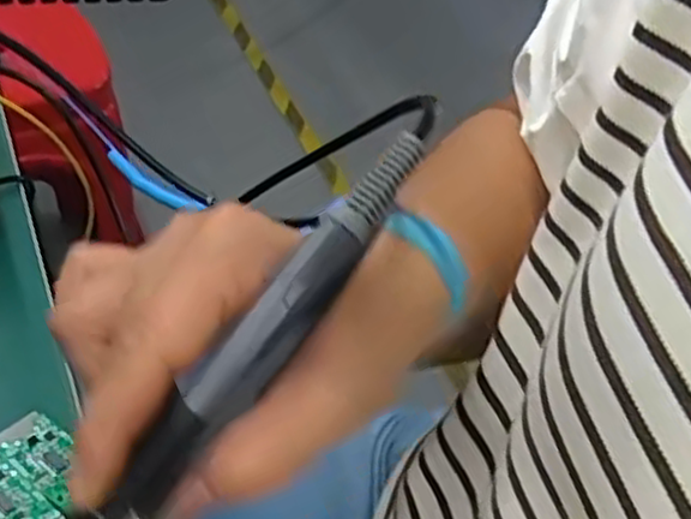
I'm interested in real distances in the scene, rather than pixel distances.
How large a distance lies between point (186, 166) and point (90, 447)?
5.812 ft

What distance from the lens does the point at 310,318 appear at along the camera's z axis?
235 millimetres

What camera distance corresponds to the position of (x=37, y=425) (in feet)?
1.06

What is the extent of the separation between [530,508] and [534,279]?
93mm

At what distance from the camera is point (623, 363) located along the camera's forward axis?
24.5 centimetres

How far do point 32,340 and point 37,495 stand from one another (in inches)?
3.53

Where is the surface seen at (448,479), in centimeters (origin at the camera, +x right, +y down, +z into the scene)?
(3.9, 8.7, 33.9)

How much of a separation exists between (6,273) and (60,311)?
161 millimetres

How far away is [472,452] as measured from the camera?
0.33 metres

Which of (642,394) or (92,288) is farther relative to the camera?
(92,288)

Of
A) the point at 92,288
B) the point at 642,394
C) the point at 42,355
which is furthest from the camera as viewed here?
the point at 42,355

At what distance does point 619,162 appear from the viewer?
300 mm

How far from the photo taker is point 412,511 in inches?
13.86

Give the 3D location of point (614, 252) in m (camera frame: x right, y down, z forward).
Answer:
(0.074, -0.001, 0.260)

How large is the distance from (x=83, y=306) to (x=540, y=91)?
0.21 metres

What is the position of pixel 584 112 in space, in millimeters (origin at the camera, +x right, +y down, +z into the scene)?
(86, -53, 342)

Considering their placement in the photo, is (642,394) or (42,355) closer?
(642,394)

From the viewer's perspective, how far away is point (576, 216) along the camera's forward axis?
1.058ft

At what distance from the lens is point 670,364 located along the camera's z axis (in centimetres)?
23.5

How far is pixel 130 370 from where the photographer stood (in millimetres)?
217

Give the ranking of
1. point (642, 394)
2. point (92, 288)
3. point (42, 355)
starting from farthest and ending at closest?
point (42, 355) > point (92, 288) > point (642, 394)

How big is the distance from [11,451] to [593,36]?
10.44 inches
